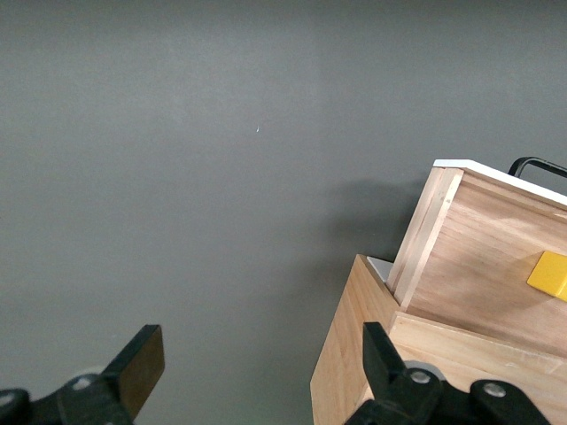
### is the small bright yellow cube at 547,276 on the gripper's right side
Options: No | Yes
Yes

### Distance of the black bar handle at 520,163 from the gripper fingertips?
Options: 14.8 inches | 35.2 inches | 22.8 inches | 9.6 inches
14.8 inches

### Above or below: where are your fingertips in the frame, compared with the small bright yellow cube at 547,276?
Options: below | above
below

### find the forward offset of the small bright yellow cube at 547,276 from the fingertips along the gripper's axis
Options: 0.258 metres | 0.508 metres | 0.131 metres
0.258 metres

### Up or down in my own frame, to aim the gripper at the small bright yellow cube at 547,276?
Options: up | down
down

